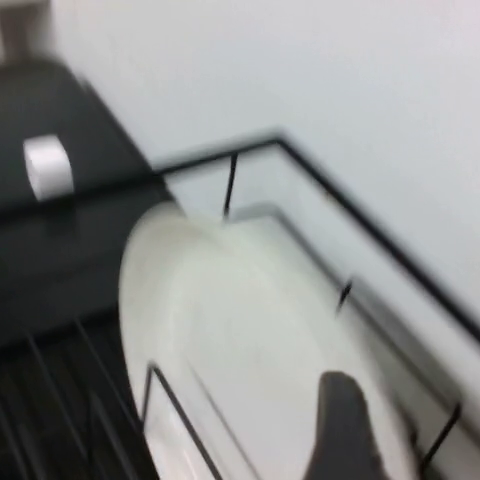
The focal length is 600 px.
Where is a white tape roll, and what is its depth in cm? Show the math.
Pixel: (48, 167)
Edges: (27, 172), (68, 161)
Size in pixels = √((68 − 27)² + (172 − 161)²) = 42 px
Actual size ≈ 3.3 cm
Distance from the camera = focal length × actual size ÷ size in pixels = 600 × 3.3 ÷ 42 = 47.1 cm
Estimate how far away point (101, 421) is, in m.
0.36
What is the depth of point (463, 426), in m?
0.34
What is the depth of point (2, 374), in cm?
37.9
